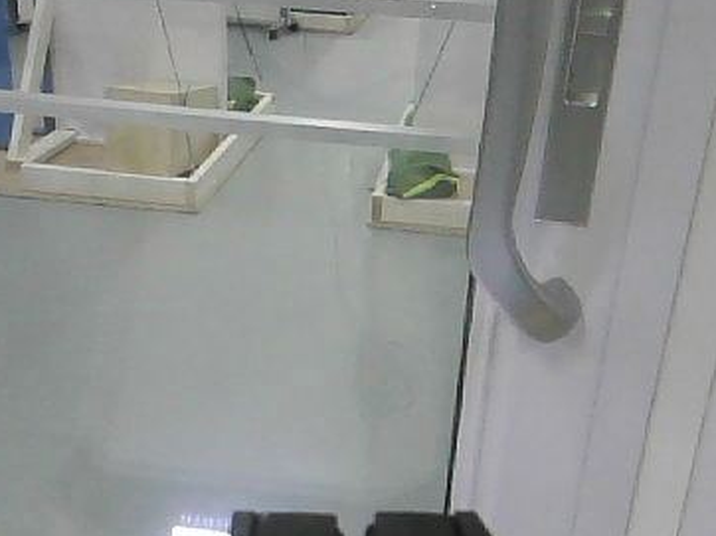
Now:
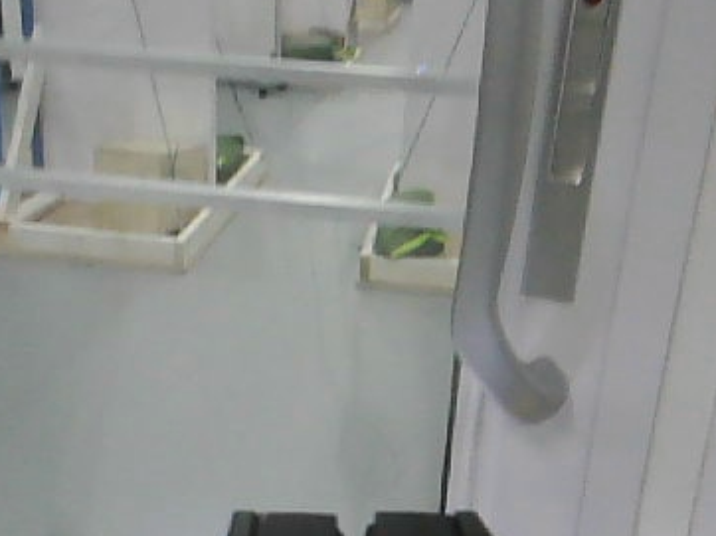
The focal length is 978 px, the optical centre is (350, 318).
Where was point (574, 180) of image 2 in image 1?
[589, 103]
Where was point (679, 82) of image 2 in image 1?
out of view
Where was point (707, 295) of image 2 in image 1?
out of view
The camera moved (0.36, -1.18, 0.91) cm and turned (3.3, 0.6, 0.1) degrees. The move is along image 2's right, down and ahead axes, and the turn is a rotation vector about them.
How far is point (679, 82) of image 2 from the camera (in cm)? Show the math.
In image 1: out of view, so can't triangulate
Estimated depth ≈ 46.4 cm
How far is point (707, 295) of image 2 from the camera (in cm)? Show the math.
In image 1: out of view, so can't triangulate
Estimated depth ≈ 50.8 cm
